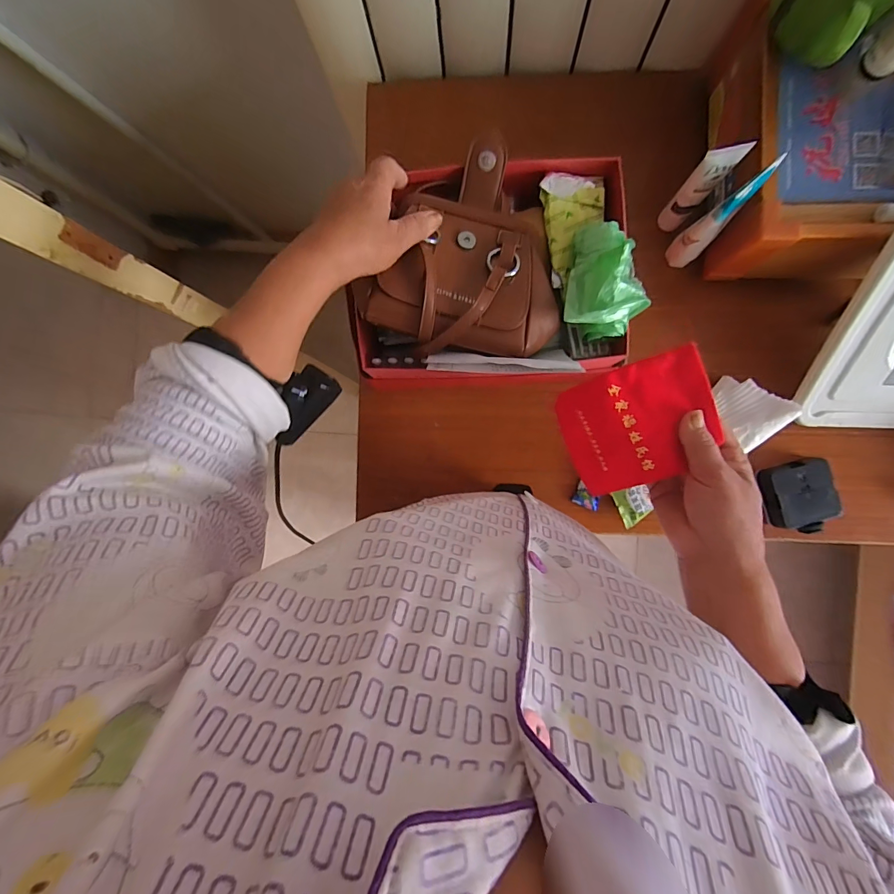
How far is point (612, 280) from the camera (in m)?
0.382
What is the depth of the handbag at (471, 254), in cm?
41.1
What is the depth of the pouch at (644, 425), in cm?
34.5
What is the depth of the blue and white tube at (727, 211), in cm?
45.3
